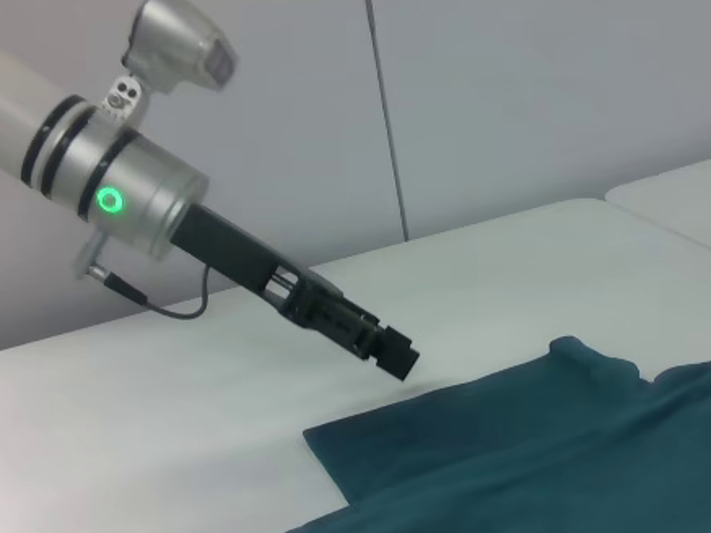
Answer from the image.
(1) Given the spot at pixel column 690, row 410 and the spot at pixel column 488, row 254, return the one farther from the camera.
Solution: spot at pixel column 488, row 254
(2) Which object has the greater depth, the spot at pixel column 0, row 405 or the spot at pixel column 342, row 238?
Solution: spot at pixel column 342, row 238
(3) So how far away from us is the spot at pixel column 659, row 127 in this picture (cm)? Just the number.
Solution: 91.5
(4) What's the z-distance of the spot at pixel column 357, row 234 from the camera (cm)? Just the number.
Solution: 87.7
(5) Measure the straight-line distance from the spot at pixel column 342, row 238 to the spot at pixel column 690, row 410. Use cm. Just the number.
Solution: 41.4
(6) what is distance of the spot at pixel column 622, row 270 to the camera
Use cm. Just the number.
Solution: 72.0
